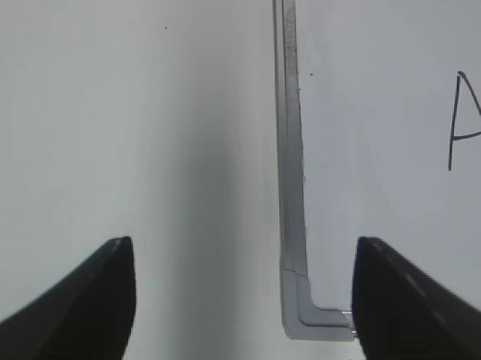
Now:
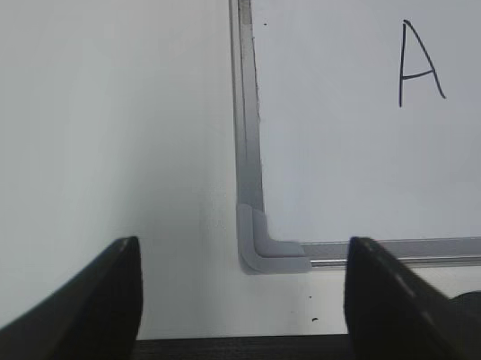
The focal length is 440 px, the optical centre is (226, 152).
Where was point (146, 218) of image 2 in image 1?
[195, 277]
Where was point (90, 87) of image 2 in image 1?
[137, 140]
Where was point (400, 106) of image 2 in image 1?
[449, 169]
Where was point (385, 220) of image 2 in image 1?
hidden
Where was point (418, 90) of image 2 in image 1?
[469, 152]
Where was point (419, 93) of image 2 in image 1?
[469, 156]
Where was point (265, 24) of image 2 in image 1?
[311, 74]
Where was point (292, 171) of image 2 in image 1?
[335, 236]
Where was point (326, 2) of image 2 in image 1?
[375, 49]
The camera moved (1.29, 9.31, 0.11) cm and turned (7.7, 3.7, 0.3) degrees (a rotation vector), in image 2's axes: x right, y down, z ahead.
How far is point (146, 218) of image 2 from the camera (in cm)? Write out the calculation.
Same point in image 1: (195, 277)
Lens distortion: small
With the camera's turn undone = (195, 277) rotated by (-7.7, -3.7, -0.3) degrees = (165, 345)
Parallax in y = 345 - 218 = 127 px
Pixels from centre = 345 - 152 = 193 px
Depth = (focal length * move down - pixels from centre * move ahead) / parallax = (440 * 9.31 - 193 * 0.11) / 127 = (4096.4 - 21.23) / 127 = 4075.17 / 127 = 32.1 cm
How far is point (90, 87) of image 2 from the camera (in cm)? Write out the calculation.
Same point in image 1: (137, 140)
Lens distortion: small
With the camera's turn undone = (137, 140) rotated by (-7.7, -3.7, -0.3) degrees = (106, 200)
Parallax in y = 200 - 87 = 113 px
Pixels from centre = 200 - 152 = 48 px
Depth = (focal length * move down - pixels from centre * move ahead) / parallax = (440 * 9.31 - 48 * 0.11) / 113 = (4096.4 - 5.28) / 113 = 4091.12 / 113 = 36.2 cm
